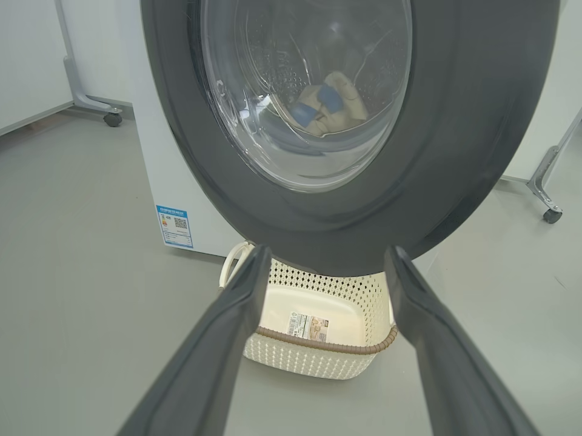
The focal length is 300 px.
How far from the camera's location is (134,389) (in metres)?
0.478

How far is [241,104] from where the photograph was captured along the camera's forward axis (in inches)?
18.15

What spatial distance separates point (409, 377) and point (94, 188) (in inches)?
36.61

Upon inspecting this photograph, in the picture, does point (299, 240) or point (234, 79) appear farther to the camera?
point (234, 79)

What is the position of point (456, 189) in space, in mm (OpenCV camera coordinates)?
(124, -21, 206)

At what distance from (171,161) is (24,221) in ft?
1.613

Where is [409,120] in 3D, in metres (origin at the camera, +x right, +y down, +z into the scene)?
(0.091, -0.075, 0.215)

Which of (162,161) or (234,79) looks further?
(162,161)

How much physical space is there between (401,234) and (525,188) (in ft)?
4.217

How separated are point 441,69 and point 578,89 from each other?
44.54 inches

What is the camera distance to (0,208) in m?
0.790

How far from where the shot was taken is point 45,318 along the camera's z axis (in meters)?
0.566

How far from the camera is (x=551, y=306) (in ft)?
2.141

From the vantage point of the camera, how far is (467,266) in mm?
745

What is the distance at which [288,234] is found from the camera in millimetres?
372

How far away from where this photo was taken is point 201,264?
68.9 cm

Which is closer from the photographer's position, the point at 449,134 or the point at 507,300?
the point at 449,134

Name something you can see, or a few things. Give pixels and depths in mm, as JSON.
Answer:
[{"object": "washing machine door", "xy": [461, 151], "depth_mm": 193}]
